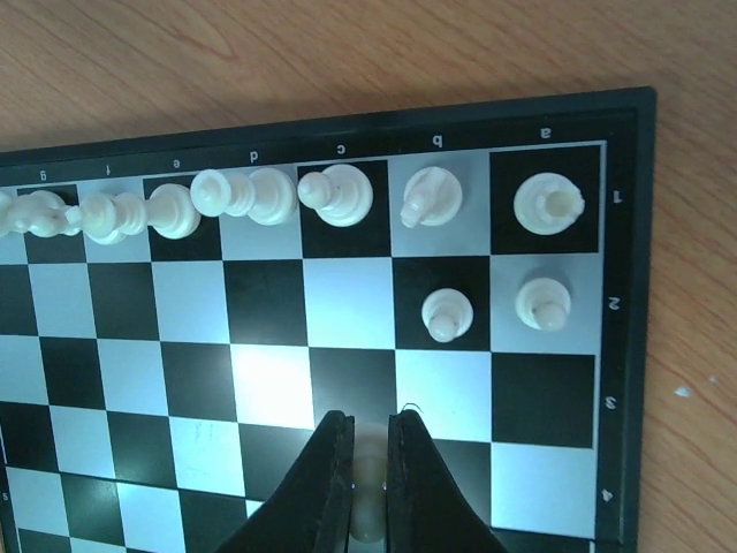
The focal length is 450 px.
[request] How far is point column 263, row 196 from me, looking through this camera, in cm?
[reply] 14.1
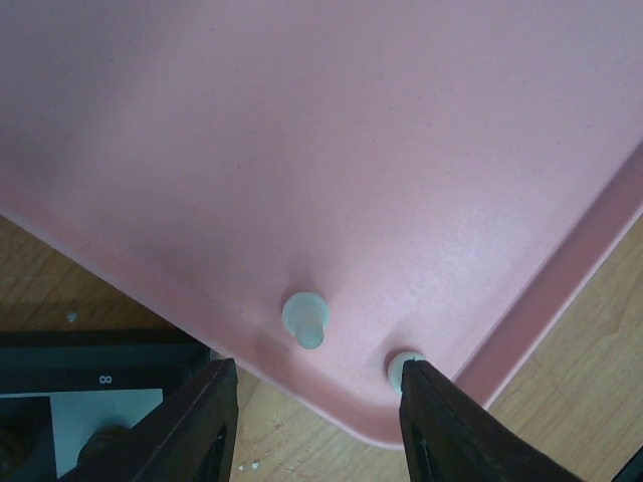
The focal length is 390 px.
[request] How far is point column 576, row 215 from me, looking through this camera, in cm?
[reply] 13.9
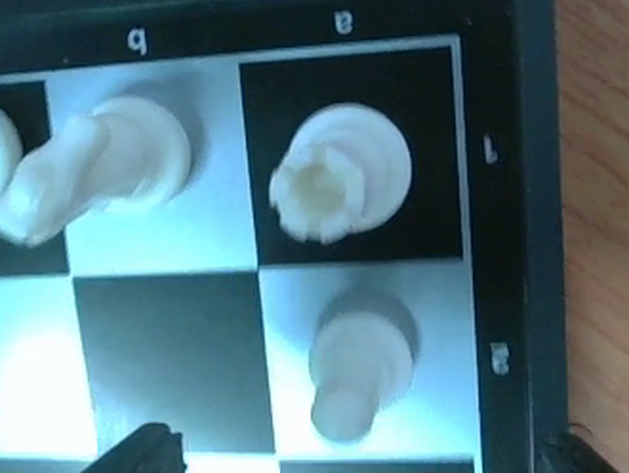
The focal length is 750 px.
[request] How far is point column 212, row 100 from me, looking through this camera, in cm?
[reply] 11.3
